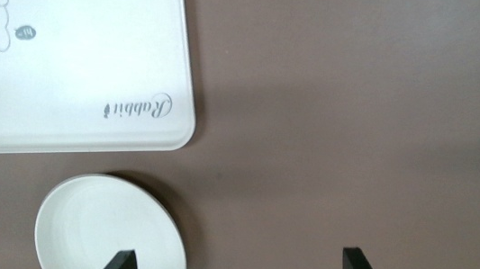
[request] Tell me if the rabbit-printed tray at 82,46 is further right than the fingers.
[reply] No
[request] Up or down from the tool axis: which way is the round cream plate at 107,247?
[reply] Shift down.
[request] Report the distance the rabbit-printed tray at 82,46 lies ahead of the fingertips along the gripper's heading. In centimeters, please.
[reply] Approx. 23.8 centimeters.
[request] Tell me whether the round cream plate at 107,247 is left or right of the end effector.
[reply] Left, that's it.
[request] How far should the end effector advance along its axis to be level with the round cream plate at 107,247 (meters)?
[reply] That'd be 0.262 meters.
